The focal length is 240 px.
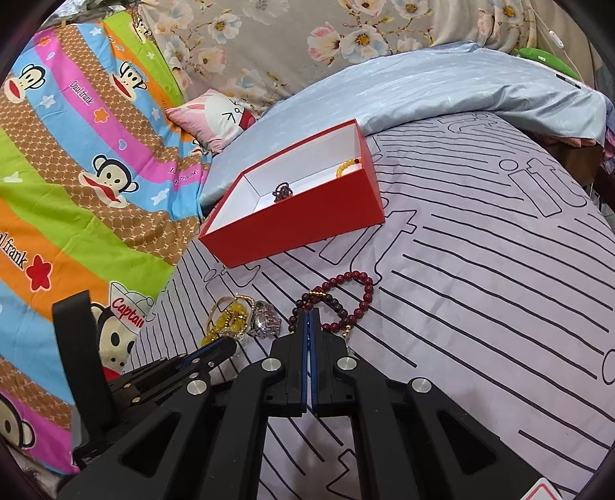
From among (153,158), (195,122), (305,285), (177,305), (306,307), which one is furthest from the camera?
(195,122)

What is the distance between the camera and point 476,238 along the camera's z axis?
170 millimetres

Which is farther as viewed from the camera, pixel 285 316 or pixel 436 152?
pixel 436 152

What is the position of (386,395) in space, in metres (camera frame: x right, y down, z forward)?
(0.024, 0.041, 0.061)

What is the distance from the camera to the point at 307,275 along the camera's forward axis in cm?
24.9

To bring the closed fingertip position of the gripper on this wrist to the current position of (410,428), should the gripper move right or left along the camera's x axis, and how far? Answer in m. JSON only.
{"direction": "right", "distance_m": 0.030}

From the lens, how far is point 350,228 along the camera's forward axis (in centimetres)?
25.2

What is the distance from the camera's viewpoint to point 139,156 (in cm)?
59.8

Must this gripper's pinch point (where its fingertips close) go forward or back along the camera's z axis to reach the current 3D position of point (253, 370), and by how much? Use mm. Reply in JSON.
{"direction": "back", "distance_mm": 55}

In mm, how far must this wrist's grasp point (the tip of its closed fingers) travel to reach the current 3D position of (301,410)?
65

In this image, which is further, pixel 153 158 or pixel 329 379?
pixel 153 158

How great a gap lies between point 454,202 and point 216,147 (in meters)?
1.005

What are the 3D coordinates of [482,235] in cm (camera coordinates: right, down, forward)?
(15.2, -2.0, 16.7)

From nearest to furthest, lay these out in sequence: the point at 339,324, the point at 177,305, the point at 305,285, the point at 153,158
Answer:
the point at 339,324, the point at 305,285, the point at 177,305, the point at 153,158

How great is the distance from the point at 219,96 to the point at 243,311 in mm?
1187

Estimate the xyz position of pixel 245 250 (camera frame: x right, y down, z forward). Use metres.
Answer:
(-0.082, -0.010, 0.301)

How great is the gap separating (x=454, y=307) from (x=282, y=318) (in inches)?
6.17

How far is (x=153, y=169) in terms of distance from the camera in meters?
0.646

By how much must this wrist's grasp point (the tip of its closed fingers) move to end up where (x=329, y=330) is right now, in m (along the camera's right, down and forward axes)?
(0.016, 0.023, 0.063)

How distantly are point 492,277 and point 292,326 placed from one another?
17.6cm

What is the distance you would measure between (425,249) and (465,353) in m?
0.099

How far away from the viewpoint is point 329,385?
0.238 feet

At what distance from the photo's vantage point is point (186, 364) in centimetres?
15.9

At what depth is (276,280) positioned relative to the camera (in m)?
0.267

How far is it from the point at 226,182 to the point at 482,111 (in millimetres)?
588

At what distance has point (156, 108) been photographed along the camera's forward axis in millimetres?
691

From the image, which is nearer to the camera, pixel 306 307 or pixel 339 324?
pixel 339 324
